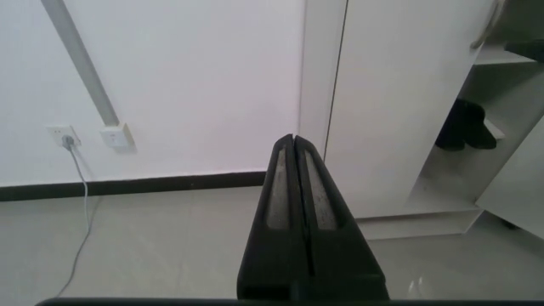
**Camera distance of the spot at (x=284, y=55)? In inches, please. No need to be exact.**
Relative to the camera, the spot at (x=284, y=55) sits at a depth of 25 in.

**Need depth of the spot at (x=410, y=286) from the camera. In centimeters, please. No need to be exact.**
From the viewpoint of this photo, the spot at (x=410, y=286) is 67 cm away.

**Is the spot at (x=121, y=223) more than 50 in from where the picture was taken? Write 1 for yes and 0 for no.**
0

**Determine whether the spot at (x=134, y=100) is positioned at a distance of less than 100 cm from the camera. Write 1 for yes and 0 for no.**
1

